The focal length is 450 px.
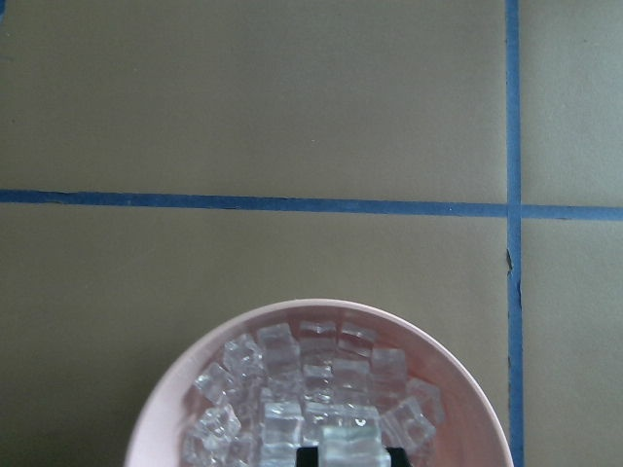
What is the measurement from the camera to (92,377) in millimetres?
330

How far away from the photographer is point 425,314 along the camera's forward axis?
33.3 centimetres

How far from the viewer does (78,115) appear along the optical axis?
346 millimetres

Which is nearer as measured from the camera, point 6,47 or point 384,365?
point 384,365

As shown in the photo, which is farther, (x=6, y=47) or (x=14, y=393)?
(x=6, y=47)

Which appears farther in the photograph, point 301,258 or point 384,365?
point 301,258

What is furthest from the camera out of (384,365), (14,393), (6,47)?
(6,47)

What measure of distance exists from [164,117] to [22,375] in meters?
0.22

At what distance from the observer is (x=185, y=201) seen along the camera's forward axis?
0.34 m

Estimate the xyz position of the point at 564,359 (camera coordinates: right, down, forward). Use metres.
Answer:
(0.185, 0.094, 0.331)

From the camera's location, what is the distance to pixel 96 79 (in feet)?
1.14

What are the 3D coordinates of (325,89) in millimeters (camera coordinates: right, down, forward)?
(10, -110, 348)

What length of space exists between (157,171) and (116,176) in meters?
0.03

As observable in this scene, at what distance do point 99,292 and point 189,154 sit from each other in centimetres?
12.3

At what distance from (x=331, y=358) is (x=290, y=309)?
58mm

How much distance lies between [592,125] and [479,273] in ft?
0.48

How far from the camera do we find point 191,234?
0.34m

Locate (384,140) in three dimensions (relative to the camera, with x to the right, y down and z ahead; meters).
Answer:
(0.055, -0.070, 0.344)

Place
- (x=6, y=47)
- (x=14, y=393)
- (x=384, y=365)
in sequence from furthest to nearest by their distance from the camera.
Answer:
(x=6, y=47) → (x=14, y=393) → (x=384, y=365)

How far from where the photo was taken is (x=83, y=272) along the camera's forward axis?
1.103ft

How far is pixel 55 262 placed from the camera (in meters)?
0.34

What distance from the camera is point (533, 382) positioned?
0.33 m

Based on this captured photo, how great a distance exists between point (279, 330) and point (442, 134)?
192 millimetres
